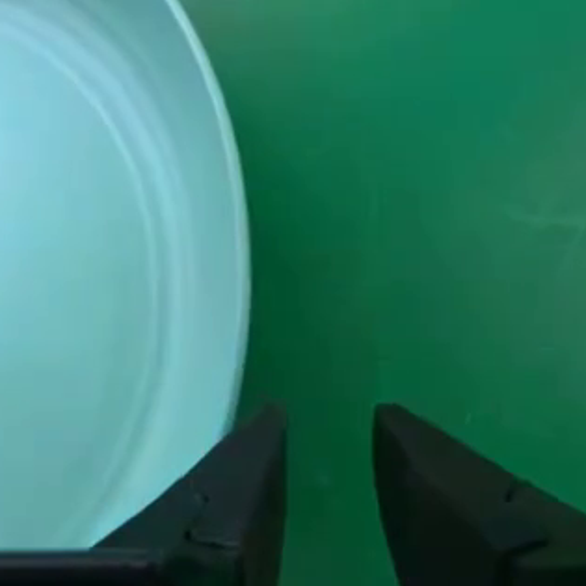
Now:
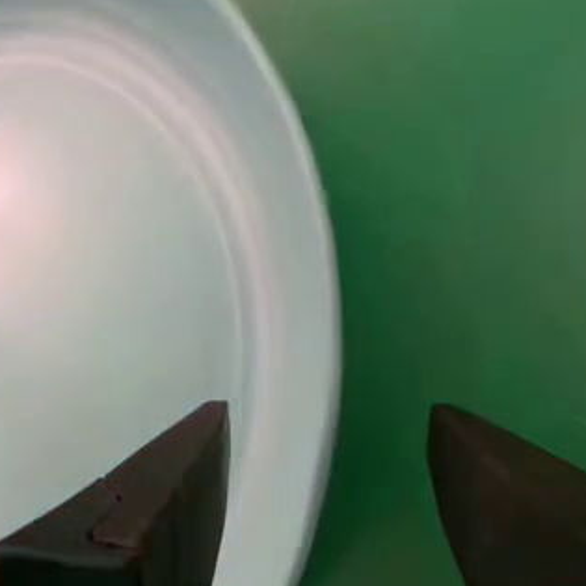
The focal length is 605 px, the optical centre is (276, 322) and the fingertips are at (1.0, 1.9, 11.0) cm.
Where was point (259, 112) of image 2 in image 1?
[199, 114]
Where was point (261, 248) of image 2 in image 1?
[183, 242]
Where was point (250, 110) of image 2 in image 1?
[191, 110]
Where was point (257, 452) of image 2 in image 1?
[156, 437]
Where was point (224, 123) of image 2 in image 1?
[164, 117]
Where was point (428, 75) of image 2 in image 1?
[362, 103]
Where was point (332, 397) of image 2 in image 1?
[234, 392]
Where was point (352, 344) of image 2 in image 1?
[257, 341]
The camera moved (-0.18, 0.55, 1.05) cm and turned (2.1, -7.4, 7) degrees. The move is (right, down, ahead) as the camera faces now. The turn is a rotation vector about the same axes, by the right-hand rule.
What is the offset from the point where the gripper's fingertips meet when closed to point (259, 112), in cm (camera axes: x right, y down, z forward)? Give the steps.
In image 1: (199, 114)
Lens distortion: small
Corrected for the turn = (199, 114) rotated by (-2.1, 7.4, -7) degrees = (255, 146)
Disparity in y = 146 - 112 = 34 px
Pixels from centre = 146 - 322 = -176 px
Depth = (focal length * move down - pixels from centre * move ahead) / disparity = (605 * 0.55 - (-176) * 1.05) / 34 = (332.75 - (-184.8)) / 34 = 517.55 / 34 = 15.2 cm
Right of the camera = (x - centre x) * depth / focal length = (259 - 276) * 15.2 / 605 = -0.4 cm
Down from the camera = (y - centre y) * depth / focal length = (112 - 322) * 15.2 / 605 = -5.3 cm
Offset = (right, down, depth) - fingertips = (-0.4, -5.3, 15.2) - (1.0, 1.9, 11.0) = (-1.4, -7.2, 4.2) cm
Between the fingers? no
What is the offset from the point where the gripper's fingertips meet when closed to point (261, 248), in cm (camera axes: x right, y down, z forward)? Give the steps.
In image 1: (183, 242)
Lens distortion: small
Corrected for the turn = (183, 242) rotated by (-2.1, 7.4, -7) degrees = (254, 272)
Disparity in y = 272 - 248 = 24 px
Pixels from centre = 272 - 322 = -50 px
Depth = (focal length * move down - pixels from centre * move ahead) / disparity = (605 * 0.55 - (-50) * 1.05) / 24 = (332.75 - (-52.5)) / 24 = 385.25 / 24 = 16.1 cm
Right of the camera = (x - centre x) * depth / focal length = (261 - 276) * 16.1 / 605 = -0.4 cm
Down from the camera = (y - centre y) * depth / focal length = (248 - 322) * 16.1 / 605 = -2.0 cm
Offset = (right, down, depth) - fingertips = (-0.4, -2.0, 16.1) - (1.0, 1.9, 11.0) = (-1.4, -3.9, 5.1) cm
Between the fingers? no
